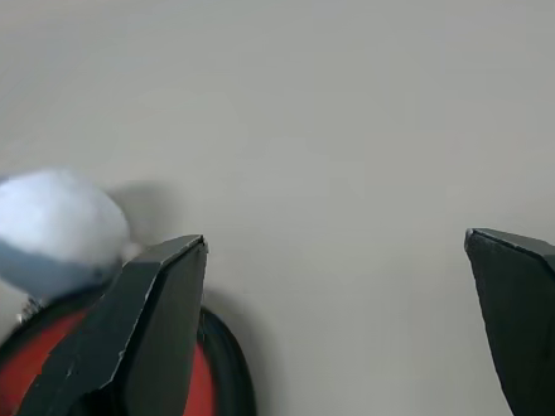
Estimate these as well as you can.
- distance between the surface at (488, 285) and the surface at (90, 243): 0.234 m.
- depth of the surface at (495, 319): 0.092 m.
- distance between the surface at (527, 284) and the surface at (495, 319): 0.015 m.
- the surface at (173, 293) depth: 0.079 m.
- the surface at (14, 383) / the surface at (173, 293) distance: 0.225 m.
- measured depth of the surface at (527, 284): 0.080 m.
